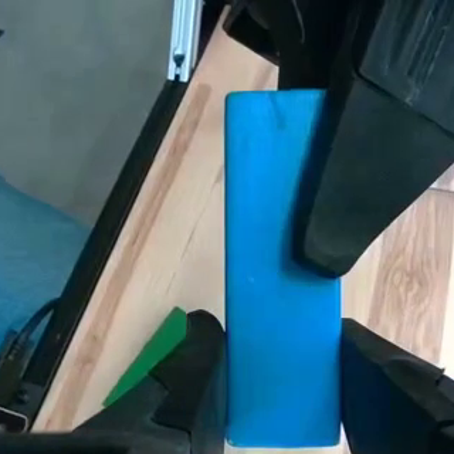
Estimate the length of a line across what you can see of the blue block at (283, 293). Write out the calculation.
Physical span ≈ 7.5 cm
Endpoints: (283, 92), (283, 446)
Apparent span = 446 − 92 = 354 px
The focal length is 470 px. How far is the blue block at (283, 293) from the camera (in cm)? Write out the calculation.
Distance from the camera = focal length × physical span / apparent span = 470 × 7.5 / 354 = 10.0 cm
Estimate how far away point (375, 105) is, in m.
0.09
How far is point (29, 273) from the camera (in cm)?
60.1
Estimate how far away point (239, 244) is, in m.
0.10
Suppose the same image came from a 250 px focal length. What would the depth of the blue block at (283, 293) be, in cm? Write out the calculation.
Distance from the camera = focal length × physical span / apparent span = 250 × 7.5 / 354 = 5.3 cm
